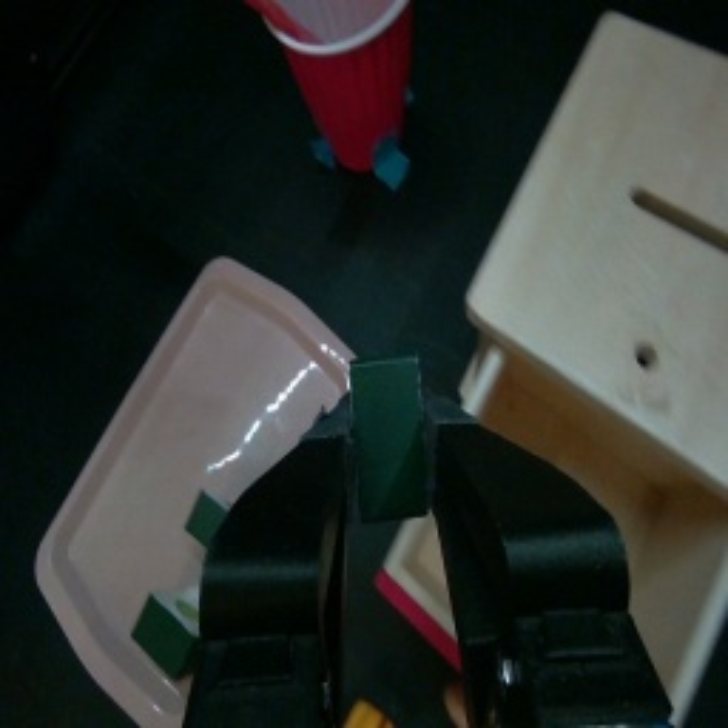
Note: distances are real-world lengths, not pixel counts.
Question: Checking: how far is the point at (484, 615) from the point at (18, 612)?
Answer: 34.2 centimeters

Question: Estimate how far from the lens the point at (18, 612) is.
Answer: 30.2 centimeters

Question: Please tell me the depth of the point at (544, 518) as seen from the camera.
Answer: 7.7 centimeters

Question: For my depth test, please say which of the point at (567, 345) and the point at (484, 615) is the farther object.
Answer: the point at (567, 345)

